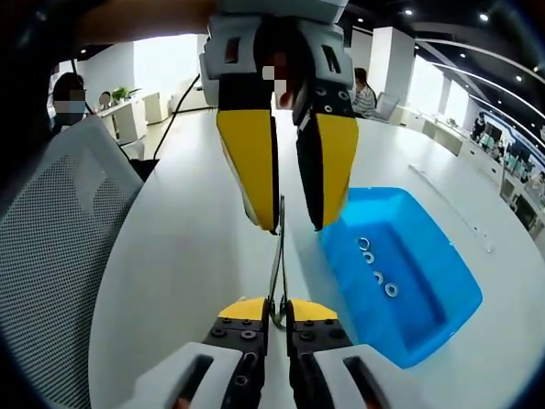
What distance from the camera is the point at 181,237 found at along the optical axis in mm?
195

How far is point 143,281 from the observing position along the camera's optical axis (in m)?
0.147

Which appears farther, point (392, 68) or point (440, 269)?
point (392, 68)

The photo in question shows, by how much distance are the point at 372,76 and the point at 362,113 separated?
8.077ft

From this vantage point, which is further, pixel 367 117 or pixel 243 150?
pixel 367 117

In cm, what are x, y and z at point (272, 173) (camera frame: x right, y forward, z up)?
(0.0, 7.0, 1.1)

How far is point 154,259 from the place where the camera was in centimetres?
17.0

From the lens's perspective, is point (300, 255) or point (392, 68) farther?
point (392, 68)

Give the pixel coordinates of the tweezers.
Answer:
(279, 264)

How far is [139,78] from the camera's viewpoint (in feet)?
9.261

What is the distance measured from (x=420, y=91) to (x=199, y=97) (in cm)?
501.3

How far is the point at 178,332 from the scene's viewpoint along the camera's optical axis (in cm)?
11.7

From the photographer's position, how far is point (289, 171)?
316 mm

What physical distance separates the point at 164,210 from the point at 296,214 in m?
0.172

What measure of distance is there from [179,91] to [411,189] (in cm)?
457.0

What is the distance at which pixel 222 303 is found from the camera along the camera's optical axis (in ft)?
0.468

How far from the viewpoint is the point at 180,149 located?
381 mm

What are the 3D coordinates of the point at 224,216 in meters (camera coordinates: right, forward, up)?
(-0.057, 0.225, -0.014)
